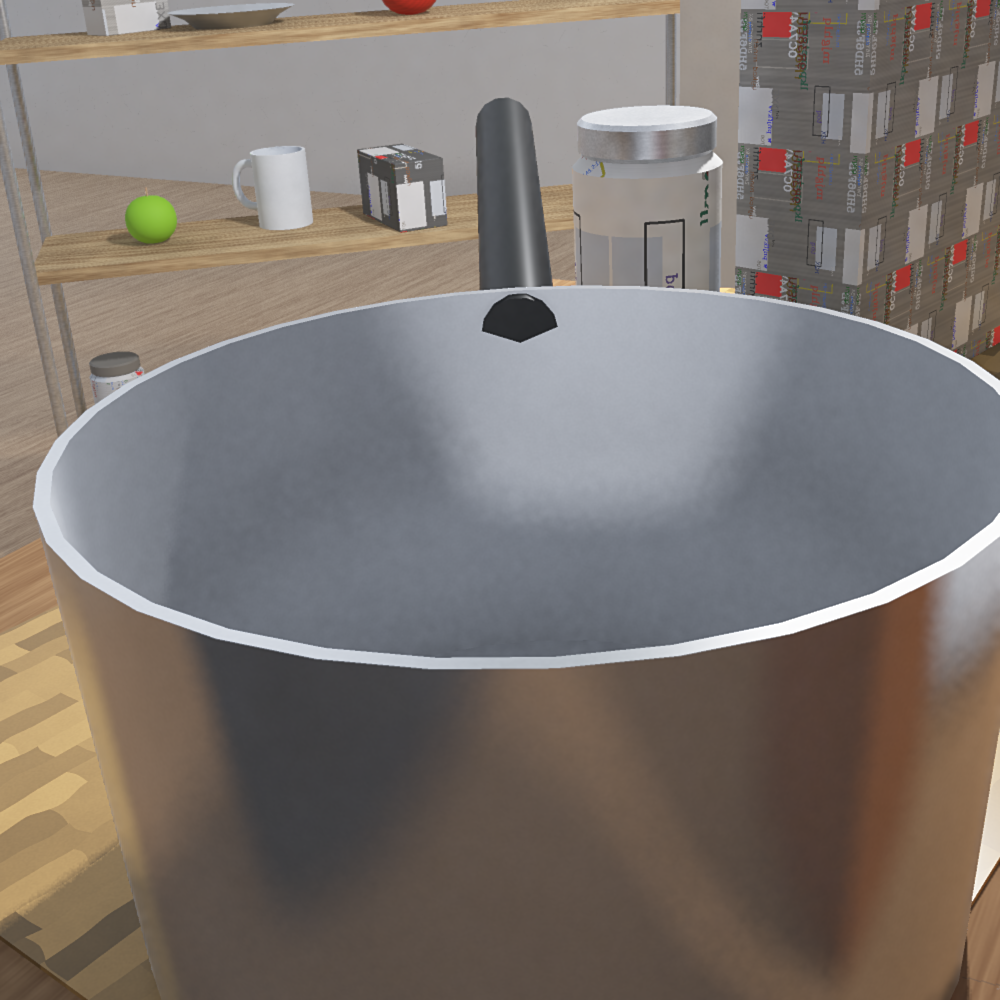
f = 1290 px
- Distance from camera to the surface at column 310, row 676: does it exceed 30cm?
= No.
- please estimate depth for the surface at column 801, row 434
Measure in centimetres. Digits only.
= 34.2
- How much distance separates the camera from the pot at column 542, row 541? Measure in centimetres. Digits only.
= 38.9
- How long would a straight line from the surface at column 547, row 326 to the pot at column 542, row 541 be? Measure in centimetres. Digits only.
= 6.7
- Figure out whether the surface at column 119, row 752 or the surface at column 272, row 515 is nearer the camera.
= surface at column 119, row 752
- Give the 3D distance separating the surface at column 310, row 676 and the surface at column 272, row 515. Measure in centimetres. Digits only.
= 16.8
